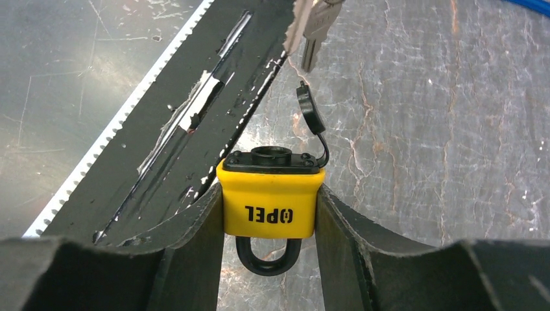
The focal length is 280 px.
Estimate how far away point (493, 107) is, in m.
0.310
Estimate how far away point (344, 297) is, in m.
0.081
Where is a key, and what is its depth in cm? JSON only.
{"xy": [322, 19], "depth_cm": 9.3}
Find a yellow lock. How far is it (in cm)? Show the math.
Location: (272, 178)
Endpoints: (222, 192), (316, 192)
Apparent size = 316 - 222 = 94 px
Actual size ~ 4.2 cm
Distance = focal length * actual size / apparent size = 280 * 4.2 / 94 = 12.5 cm
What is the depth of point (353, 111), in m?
0.309
